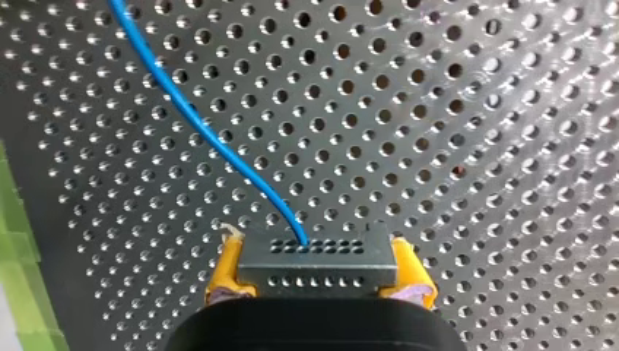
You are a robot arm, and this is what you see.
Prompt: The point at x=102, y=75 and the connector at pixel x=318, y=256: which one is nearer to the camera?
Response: the connector at pixel x=318, y=256

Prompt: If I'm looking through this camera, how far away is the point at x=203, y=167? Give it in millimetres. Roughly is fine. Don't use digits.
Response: two hundred ninety-four millimetres

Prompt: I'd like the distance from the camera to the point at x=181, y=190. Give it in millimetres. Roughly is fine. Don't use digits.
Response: two hundred ninety-eight millimetres

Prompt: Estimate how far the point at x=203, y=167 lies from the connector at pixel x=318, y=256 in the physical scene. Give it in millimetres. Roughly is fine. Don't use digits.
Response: two hundred millimetres

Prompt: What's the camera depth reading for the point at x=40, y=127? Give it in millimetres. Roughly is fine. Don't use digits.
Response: two hundred ninety-seven millimetres

